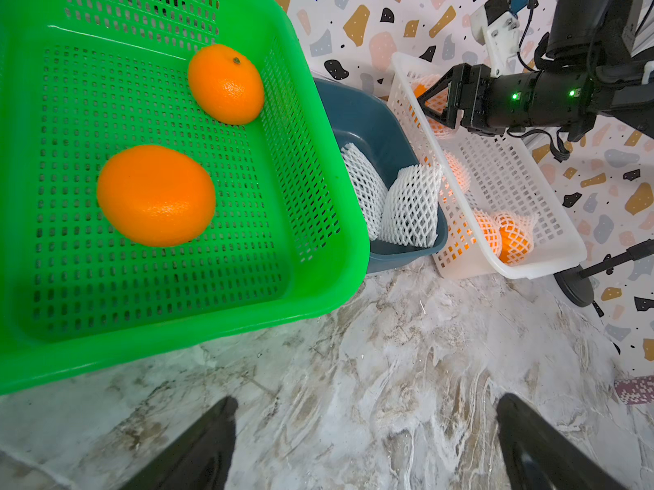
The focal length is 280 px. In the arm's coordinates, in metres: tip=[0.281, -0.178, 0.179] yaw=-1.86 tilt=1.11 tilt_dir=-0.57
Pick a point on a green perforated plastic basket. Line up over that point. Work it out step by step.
Green perforated plastic basket: at (88, 301)
Spot straight below the gripper: (263, 429)
Error right in the picture ≈ -0.136 m
Error up in the picture ≈ 0.071 m
Picture right, in the arm's axes = (cos(yaw), sin(yaw)) = (cos(-1.86), sin(-1.86)) = (-0.285, -0.958)
Picture up, in the arm's axes = (-sin(yaw), cos(yaw)) = (0.958, -0.285)
Move = error right × picture right + error up × picture up = -0.136 × (-0.285, -0.958) + 0.071 × (0.958, -0.285) = (0.107, 0.110) m
Goal = tip + move = (0.281, -0.178) + (0.107, 0.110) = (0.388, -0.068) m
Distance to move = √(0.107² + 0.110²) = 0.153 m
Lined up already (within 0.02 m)? 0.153 ≥ 0.02, so no
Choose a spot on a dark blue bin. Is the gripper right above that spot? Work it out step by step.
Dark blue bin: at (363, 121)
Spot straight below the gripper: (263, 429)
Error right in the picture ≈ 0.063 m
Error up in the picture ≈ 0.362 m
Picture right, in the arm's axes = (cos(yaw), sin(yaw)) = (cos(-1.86), sin(-1.86)) = (-0.285, -0.958)
Picture up, in the arm's axes = (-sin(yaw), cos(yaw)) = (0.958, -0.285)
Move = error right × picture right + error up × picture up = 0.063 × (-0.285, -0.958) + 0.362 × (0.958, -0.285) = (0.329, -0.164) m
Goal = tip + move = (0.281, -0.178) + (0.329, -0.164) = (0.610, -0.342) m
Distance to move = √(0.329² + (-0.164)²) = 0.368 m
Lined up (within 0.02 m)? 0.368 ≥ 0.02, so no
